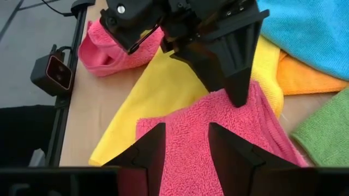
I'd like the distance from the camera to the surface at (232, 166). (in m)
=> Depth: 0.075 metres.
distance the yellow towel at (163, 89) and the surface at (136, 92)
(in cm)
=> Straight line: 4.0 centimetres.
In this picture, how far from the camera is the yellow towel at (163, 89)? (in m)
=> The camera is 0.249 metres from the yellow towel at (163, 89).
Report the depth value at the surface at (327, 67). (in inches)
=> The camera is 8.4 inches from the surface at (327, 67).
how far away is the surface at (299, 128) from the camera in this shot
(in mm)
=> 189 millimetres.
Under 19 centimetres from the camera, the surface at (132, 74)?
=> no
